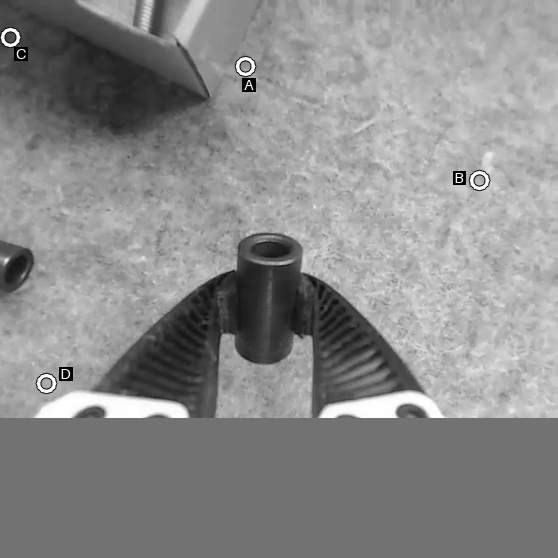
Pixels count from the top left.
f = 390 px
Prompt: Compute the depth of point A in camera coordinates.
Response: The depth is 16.3 centimeters.

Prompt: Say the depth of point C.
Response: Looks like 15.9 centimeters.

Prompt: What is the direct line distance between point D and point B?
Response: 19.4 centimeters

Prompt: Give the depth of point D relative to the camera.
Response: Roughly 15.7 centimeters from the viewpoint.

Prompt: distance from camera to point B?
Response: Around 16.5 centimeters.

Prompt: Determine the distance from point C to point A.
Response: Approximately 9.7 centimeters.

